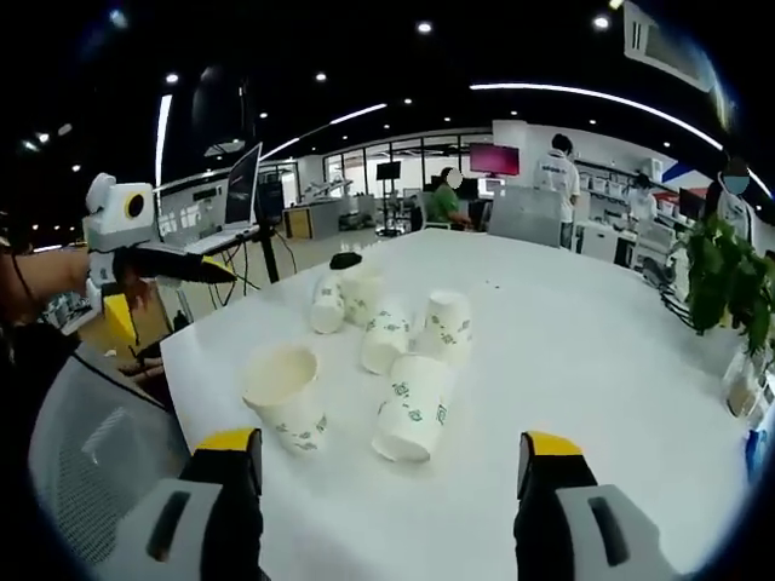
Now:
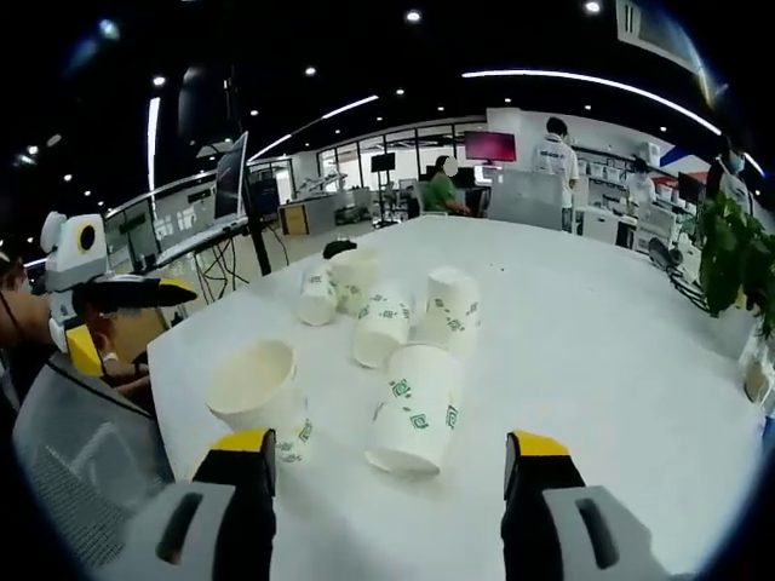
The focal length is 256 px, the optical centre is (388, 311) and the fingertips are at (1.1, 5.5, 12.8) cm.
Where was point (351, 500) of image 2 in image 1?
[359, 482]
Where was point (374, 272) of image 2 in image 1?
[380, 289]
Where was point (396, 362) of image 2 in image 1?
[397, 369]
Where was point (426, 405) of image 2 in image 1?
[422, 404]
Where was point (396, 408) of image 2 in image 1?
[397, 406]
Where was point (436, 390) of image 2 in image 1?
[430, 392]
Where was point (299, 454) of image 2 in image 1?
[315, 443]
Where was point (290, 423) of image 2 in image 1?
[308, 416]
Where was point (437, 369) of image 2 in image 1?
[432, 376]
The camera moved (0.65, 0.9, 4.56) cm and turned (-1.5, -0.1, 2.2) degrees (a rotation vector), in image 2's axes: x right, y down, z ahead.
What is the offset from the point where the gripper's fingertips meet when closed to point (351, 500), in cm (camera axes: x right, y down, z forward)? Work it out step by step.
In image 1: (359, 482)
Lens distortion: too large to triangulate
Estimated depth ≈ 14.6 cm
Right of the camera ≈ -2.7 cm
Down from the camera ≈ 13.6 cm
From the fingertips = (right, down, depth) - fingertips = (-2.7, 13.6, 14.6) - (1.1, 5.5, 12.8) = (-3.8, 8.1, 1.8) cm
Between the fingers? no
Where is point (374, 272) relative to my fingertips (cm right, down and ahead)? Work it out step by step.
In image 1: (380, 289)
Lens distortion: too large to triangulate
Estimated depth ≈ 35.9 cm
Right of the camera = (x - centre x) × depth / focal length = (374 - 388) × 35.9 / 256 = -2.0 cm
Down from the camera = (y - centre y) × depth / focal length = (272 - 311) × 35.9 / 256 = -5.5 cm
From the fingertips = (right, down, depth) - fingertips = (-2.0, -5.5, 35.9) - (1.1, 5.5, 12.8) = (-3.1, -11.0, 23.1) cm
Between the fingers? no
